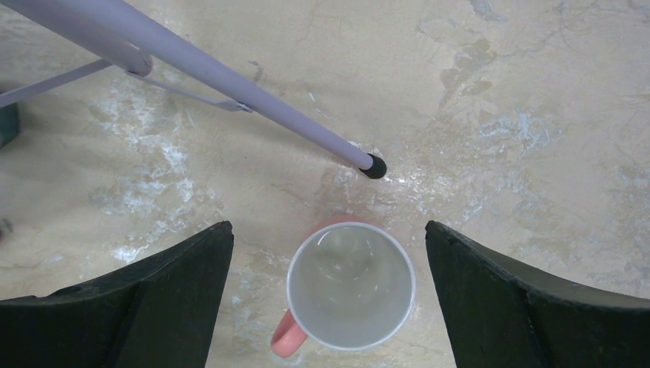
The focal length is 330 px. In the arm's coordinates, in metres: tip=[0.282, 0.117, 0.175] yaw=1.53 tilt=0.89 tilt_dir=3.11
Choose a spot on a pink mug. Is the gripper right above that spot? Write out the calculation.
Pink mug: at (350, 277)
Going straight down, the gripper lands at: (329, 231)
Offset right in the picture ≈ 0.020 m
Offset up in the picture ≈ -0.043 m
Picture right, in the arm's axes = (cos(yaw), sin(yaw)) = (cos(1.53), sin(1.53)) = (0.041, 0.999)
Picture up, in the arm's axes = (-sin(yaw), cos(yaw)) = (-0.999, 0.041)
Move = offset right × picture right + offset up × picture up = 0.020 × (0.041, 0.999) + (-0.043) × (-0.999, 0.041) = (0.044, 0.018) m
Goal = tip + move = (0.282, 0.117) + (0.044, 0.018) = (0.326, 0.135) m
Distance to move = √(0.044² + 0.018²) = 0.048 m
Lined up (within 0.02 m)? 0.048 ≥ 0.02, so no
